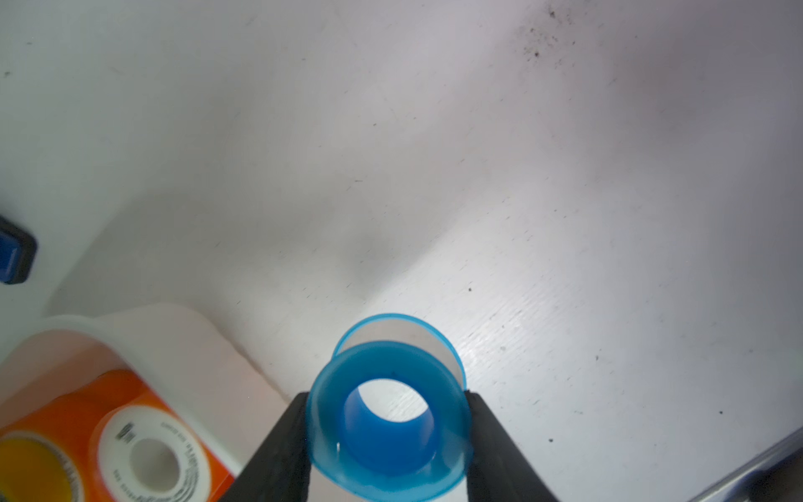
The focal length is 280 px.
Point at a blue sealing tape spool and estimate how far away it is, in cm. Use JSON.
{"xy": [391, 461], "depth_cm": 9.2}
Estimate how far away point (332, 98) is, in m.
0.175
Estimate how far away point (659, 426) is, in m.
0.182
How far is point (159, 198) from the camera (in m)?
0.191
